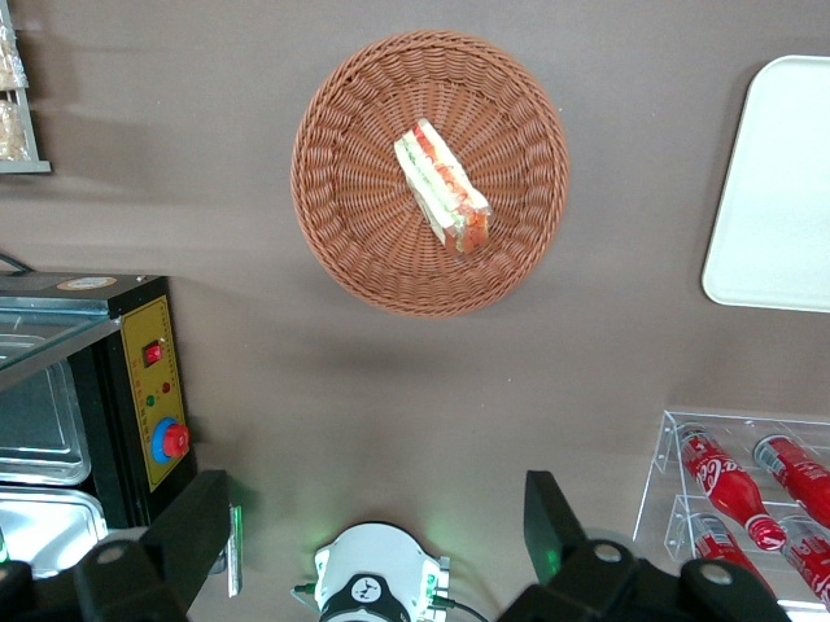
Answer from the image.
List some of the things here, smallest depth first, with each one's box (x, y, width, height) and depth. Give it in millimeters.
wrapped sandwich: [394, 119, 98, 136]; 463 mm
red soda bottle: [678, 424, 108, 127]; 544 mm
black toaster oven: [0, 272, 196, 257]; 554 mm
red soda bottle: [690, 513, 84, 80]; 564 mm
red soda bottle: [753, 435, 77, 94]; 566 mm
white tray: [703, 56, 127, 256]; 573 mm
round wicker basket: [292, 31, 276, 286]; 589 mm
metal tray: [0, 334, 91, 152]; 616 mm
metal tray: [0, 487, 108, 91]; 639 mm

